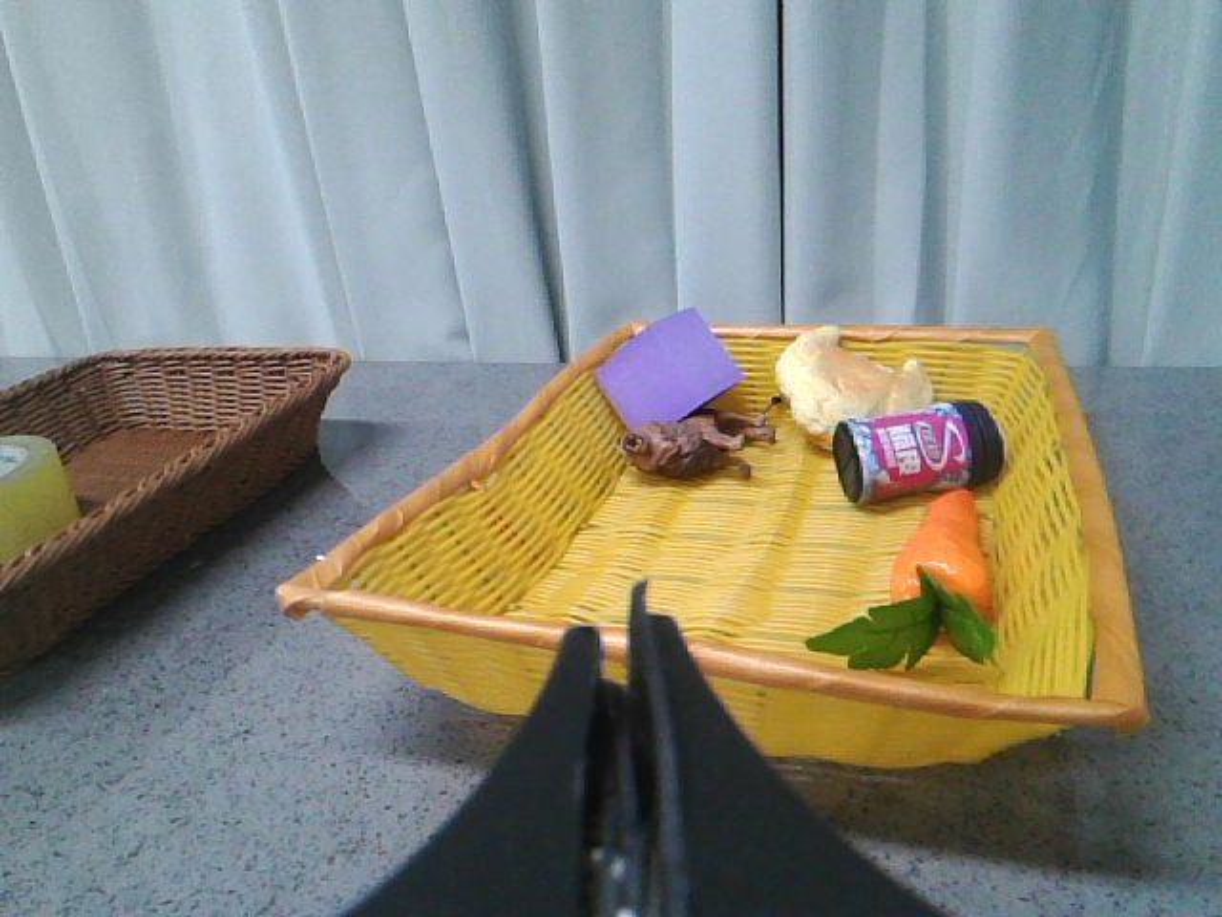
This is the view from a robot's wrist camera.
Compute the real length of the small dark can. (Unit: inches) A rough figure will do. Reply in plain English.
End to end, the small dark can spans about 3 inches.
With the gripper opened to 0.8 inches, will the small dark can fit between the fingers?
Nope.
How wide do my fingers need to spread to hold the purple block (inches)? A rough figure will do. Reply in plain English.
The real width of the purple block is roughly 3 inches.
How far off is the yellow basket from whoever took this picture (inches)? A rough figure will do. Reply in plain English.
The estimated depth of the yellow basket from the camera is 19 inches.
